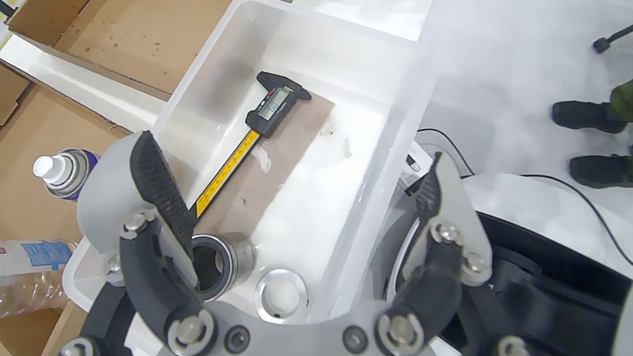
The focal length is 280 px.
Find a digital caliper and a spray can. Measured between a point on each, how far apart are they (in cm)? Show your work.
Digital caliper: pixel (268, 108), depth ≈ 31.5 cm
Spray can: pixel (61, 173), depth ≈ 21.0 cm
Gap across the image ≈ 16.3 cm
Depth gap = 31.5 - 21.0 = 10.5 cm
Total distance = √(gap across the image² + depth gap²) = √(16.3² + 10.5²) = 19.4 cm
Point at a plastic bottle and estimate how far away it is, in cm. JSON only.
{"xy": [6, 271], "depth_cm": 20.1}
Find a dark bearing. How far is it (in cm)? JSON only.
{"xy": [227, 256], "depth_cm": 21.4}
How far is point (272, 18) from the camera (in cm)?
27.7
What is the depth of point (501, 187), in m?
0.651
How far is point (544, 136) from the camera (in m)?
1.002
